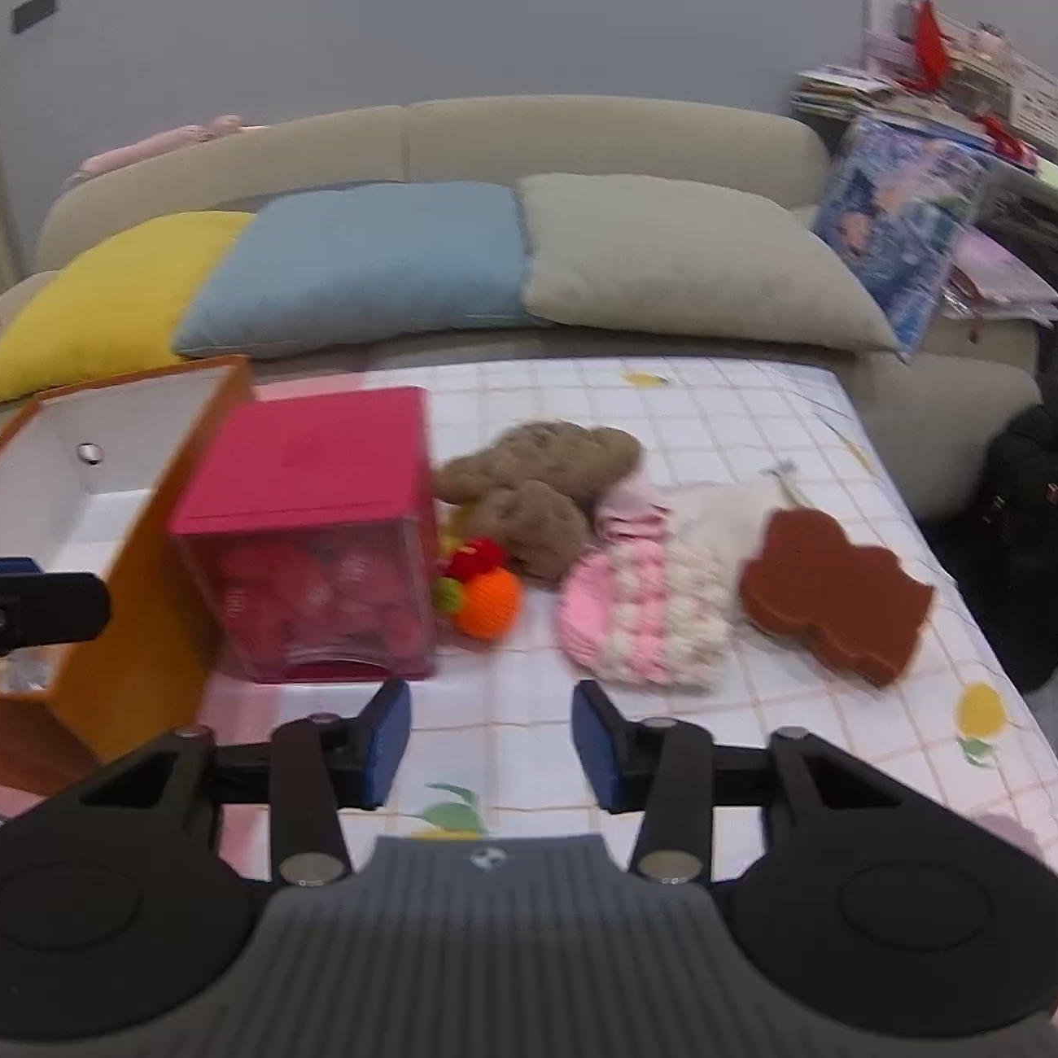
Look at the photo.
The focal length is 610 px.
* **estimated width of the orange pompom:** 3 cm
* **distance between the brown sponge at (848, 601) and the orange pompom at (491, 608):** 21 cm
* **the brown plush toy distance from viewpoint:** 38 cm
